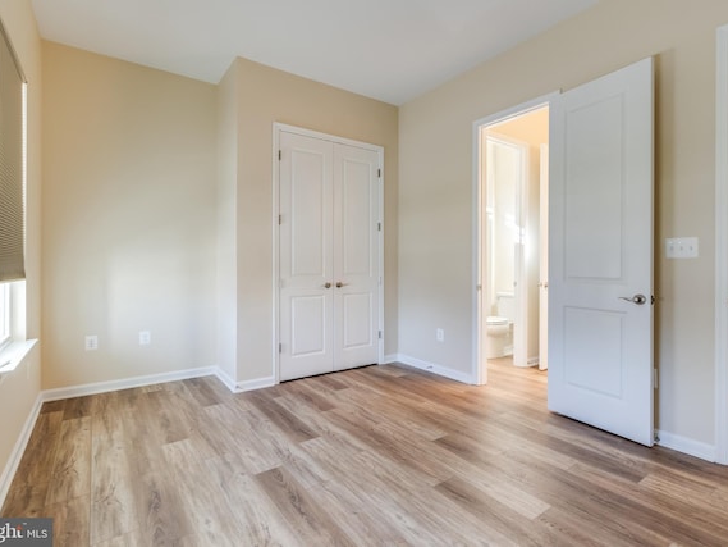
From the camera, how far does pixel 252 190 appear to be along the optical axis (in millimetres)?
3329

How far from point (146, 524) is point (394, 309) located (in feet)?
9.73

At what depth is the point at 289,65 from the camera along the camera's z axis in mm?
3405

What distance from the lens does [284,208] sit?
11.5 feet

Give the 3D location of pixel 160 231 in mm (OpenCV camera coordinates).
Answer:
(-1832, -381, 3515)

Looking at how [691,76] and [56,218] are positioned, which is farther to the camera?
[56,218]

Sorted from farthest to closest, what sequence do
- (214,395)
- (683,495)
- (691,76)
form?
(214,395), (691,76), (683,495)

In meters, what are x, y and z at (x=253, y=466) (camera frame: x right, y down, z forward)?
(-0.59, 1.04, 2.08)

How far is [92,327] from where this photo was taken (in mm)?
3249

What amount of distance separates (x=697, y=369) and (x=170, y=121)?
4372 mm

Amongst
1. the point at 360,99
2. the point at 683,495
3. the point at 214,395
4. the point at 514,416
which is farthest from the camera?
the point at 360,99

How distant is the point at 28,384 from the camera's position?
2579 millimetres

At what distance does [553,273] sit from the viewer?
2700 mm

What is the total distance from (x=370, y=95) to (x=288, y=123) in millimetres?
1013

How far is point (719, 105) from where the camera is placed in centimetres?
199

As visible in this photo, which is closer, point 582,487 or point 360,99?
point 582,487

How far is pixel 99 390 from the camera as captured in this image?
129 inches

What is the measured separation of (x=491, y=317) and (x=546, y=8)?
3098 mm

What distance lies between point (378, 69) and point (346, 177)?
1.01m

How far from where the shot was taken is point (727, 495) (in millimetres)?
1743

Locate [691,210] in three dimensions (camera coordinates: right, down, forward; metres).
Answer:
(1.84, -0.35, 2.11)

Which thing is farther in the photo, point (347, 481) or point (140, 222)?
point (140, 222)

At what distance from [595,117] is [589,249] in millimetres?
843
